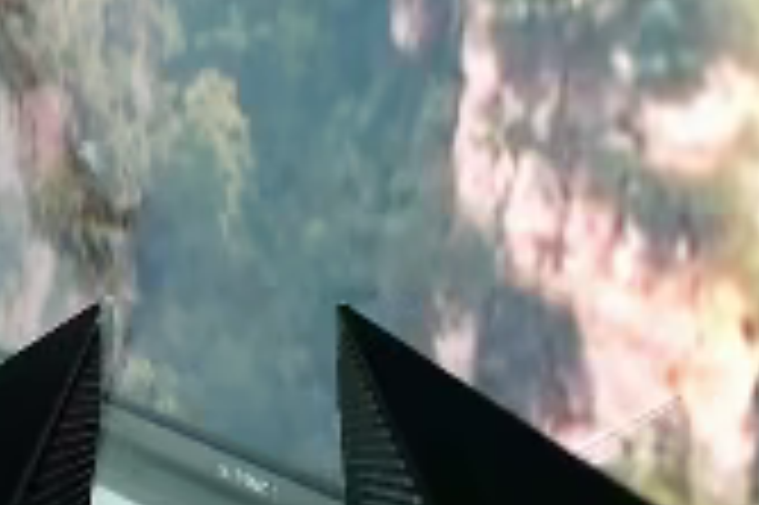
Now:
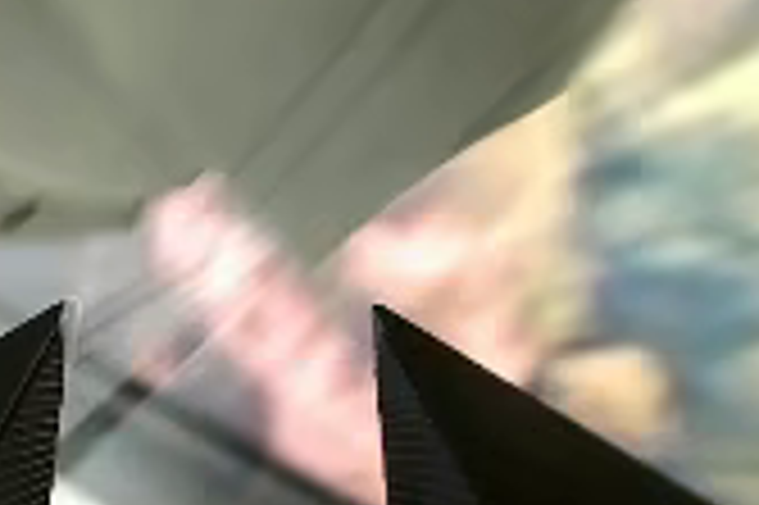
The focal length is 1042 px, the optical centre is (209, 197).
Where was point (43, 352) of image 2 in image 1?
on the gripper
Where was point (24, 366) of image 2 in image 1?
on the gripper
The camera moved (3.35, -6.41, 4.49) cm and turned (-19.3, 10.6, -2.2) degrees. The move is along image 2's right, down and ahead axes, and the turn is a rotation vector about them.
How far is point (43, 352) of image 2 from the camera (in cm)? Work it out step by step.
In image 1: it moves with the camera, so can't triangulate
Estimated depth: about 17.6 cm
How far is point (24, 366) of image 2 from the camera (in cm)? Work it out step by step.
In image 1: it moves with the camera, so can't triangulate
Estimated depth: about 16.9 cm
